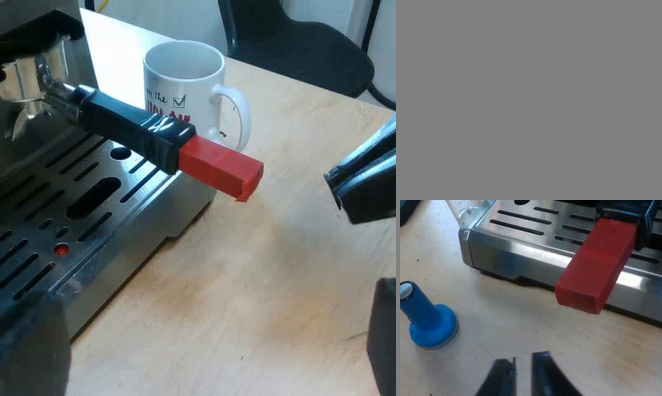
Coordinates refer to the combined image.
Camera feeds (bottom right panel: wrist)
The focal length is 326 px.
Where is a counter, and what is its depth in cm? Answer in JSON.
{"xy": [502, 327], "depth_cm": 33.6}
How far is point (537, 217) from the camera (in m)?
0.34
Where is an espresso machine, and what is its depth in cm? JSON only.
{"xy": [518, 252], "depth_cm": 31.9}
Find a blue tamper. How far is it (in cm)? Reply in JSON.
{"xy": [428, 316], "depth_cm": 32.1}
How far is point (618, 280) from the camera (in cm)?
27.2
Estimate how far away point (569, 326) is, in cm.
31.8
